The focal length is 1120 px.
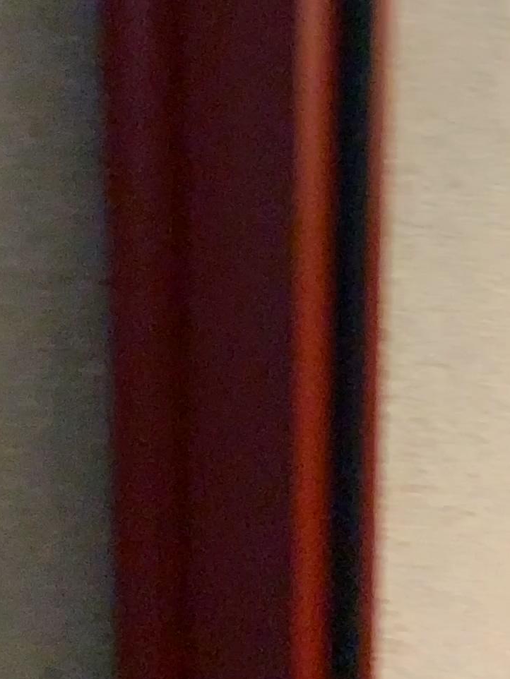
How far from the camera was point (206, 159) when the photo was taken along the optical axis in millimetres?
483

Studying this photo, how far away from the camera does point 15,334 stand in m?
0.46

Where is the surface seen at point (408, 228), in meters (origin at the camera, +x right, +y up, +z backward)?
(0.08, 0.06, -0.61)

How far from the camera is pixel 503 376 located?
747 mm

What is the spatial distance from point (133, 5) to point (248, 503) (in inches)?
9.2

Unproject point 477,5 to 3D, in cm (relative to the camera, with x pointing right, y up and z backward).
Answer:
(13, 20, -66)

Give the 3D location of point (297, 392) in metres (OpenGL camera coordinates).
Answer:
(0.02, -0.02, -0.52)

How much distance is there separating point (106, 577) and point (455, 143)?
317 mm

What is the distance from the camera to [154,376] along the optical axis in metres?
0.52

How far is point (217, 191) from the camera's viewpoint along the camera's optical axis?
0.49m

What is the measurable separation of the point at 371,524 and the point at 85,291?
18 cm

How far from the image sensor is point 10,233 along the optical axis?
1.49ft

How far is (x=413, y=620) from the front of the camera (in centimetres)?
73

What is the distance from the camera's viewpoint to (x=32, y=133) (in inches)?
17.5

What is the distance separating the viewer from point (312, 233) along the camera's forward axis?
19.8 inches
